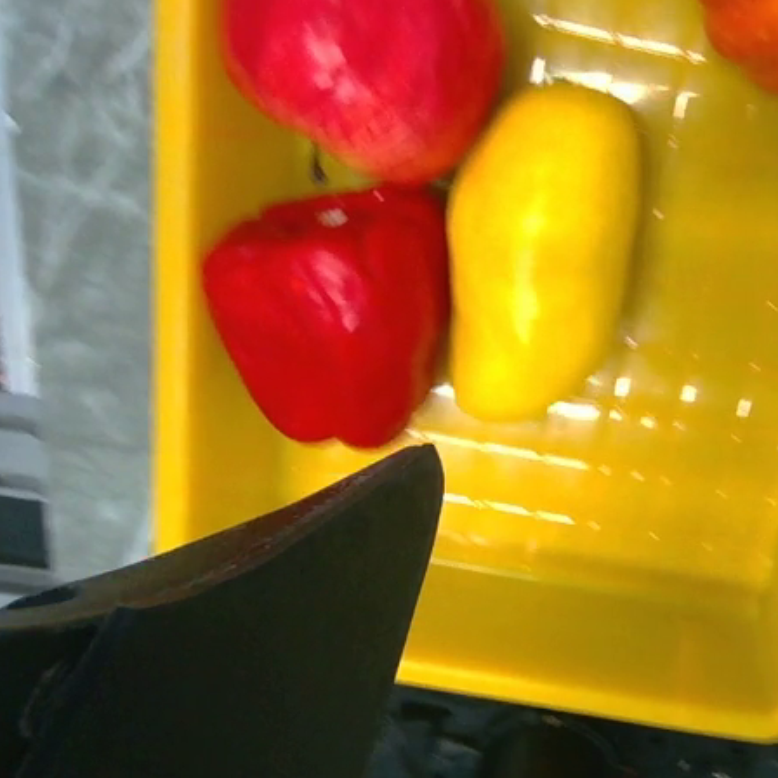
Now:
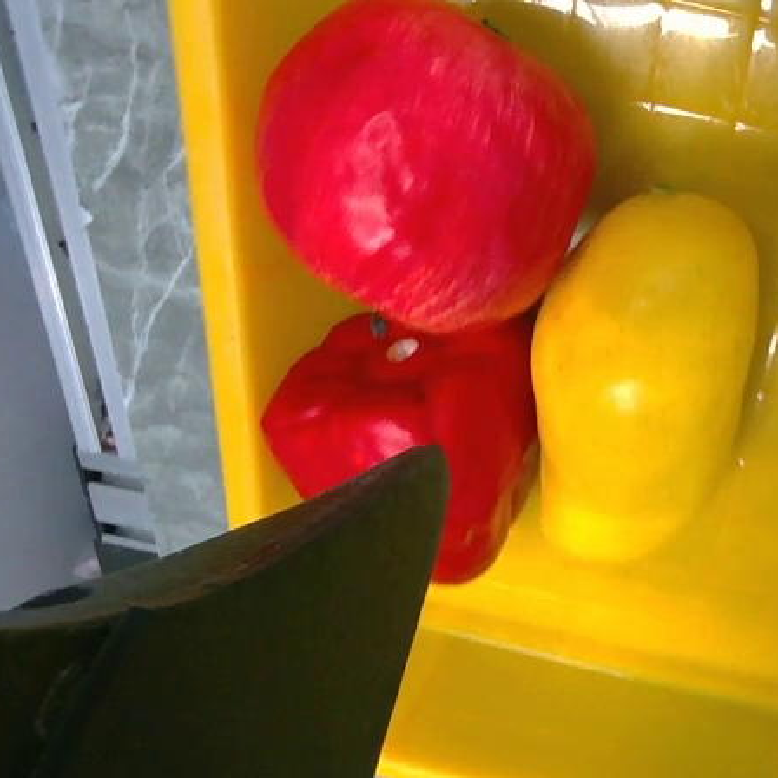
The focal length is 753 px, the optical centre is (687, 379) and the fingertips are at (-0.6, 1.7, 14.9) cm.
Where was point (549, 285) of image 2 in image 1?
[463, 156]
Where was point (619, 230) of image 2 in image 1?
[525, 100]
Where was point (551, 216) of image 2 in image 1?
[472, 72]
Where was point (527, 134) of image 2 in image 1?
out of view
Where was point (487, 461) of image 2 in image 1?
[407, 318]
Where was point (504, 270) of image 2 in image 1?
[433, 110]
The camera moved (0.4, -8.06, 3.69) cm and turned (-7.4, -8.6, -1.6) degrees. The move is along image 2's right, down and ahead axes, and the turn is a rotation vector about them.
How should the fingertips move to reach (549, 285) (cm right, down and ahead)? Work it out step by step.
Same point in image 1: (463, 156)
Lens distortion: small
Corrected for the turn = (463, 156) rotated by (7.4, 8.6, 1.6) degrees = (582, 50)
Disparity in y = 50 − 285 = -235 px
Pixels from centre = 50 − 379 = -329 px
Depth = (focal length × move down − pixels from centre × move ahead) / disparity = (753 × (-8.06) − (-329) × 3.69) / (-235) = (-6069.18 − (-1214.01)) / (-235) = -4855.17 / (-235) = 20.7 cm
Right of the camera = (x − centre x) × depth / focal length = (549 − 687) × 20.7 / 753 = -3.8 cm
Down from the camera = (y − centre y) × depth / focal length = (285 − 379) × 20.7 / 753 = -2.6 cm
From the fingertips = (right, down, depth) − fingertips = (-3.8, -2.6, 20.7) − (-0.6, 1.7, 14.9) = (-3.2, -4.3, 5.8) cm
Between the fingers? no
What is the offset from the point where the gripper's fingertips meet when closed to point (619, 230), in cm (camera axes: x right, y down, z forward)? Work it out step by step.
Same point in image 1: (525, 100)
Lens distortion: small
Corrected for the turn = (525, 100) rotated by (7.4, 8.6, 1.6) degrees = (644, -13)
Disparity in y = -13 − 230 = -243 px
Pixels from centre = -13 − 379 = -392 px
Depth = (focal length × move down − pixels from centre × move ahead) / disparity = (753 × (-8.06) − (-392) × 3.69) / (-243) = (-6069.18 − (-1446.48)) / (-243) = -4622.7 / (-243) = 19.0 cm
Right of the camera = (x − centre x) × depth / focal length = (619 − 687) × 19.0 / 753 = -1.7 cm
Down from the camera = (y − centre y) × depth / focal length = (230 − 379) × 19.0 / 753 = -3.8 cm
From the fingertips = (right, down, depth) − fingertips = (-1.7, -3.8, 19.0) − (-0.6, 1.7, 14.9) = (-1.1, -5.5, 4.1) cm
Between the fingers? no
